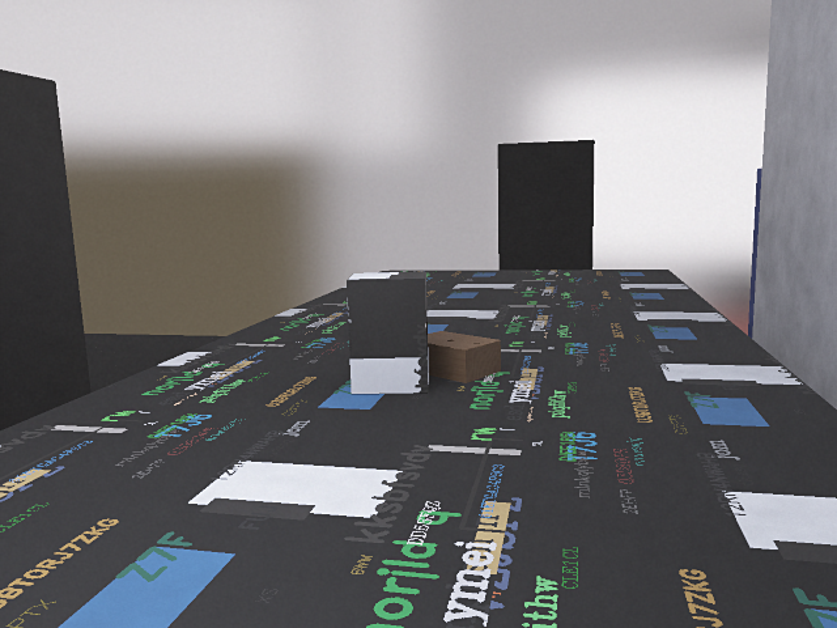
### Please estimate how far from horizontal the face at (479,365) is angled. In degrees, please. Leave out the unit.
90

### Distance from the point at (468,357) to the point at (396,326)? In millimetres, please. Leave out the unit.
77

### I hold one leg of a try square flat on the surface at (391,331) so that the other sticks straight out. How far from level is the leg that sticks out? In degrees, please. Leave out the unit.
0

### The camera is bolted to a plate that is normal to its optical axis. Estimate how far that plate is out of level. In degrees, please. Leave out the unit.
80

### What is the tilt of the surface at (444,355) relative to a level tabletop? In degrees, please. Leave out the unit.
90

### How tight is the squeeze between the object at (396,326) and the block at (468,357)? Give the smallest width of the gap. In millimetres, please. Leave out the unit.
11

